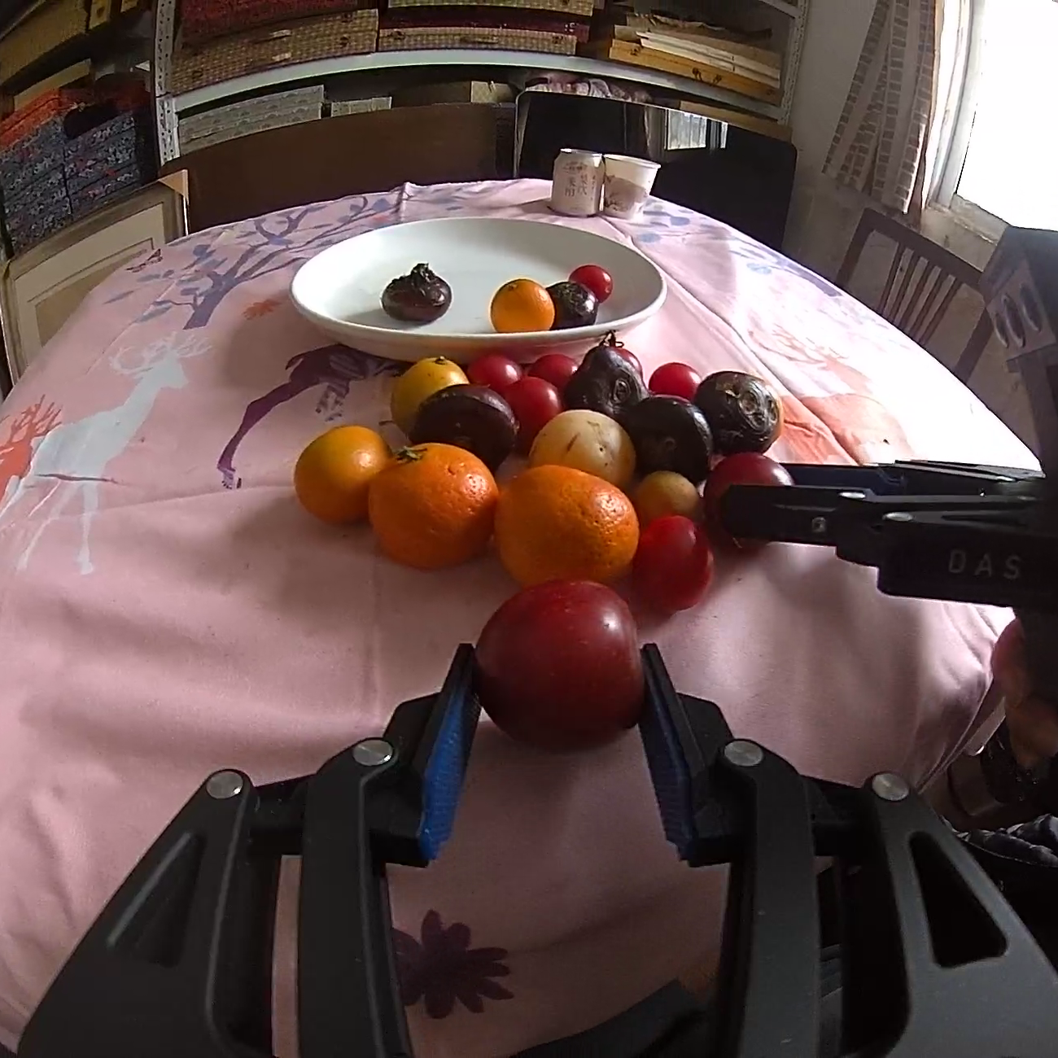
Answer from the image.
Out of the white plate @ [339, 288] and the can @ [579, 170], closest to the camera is the white plate.
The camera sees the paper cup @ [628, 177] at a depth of fifty-two centimetres.
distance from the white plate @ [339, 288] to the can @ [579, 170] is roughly thirty-nine centimetres
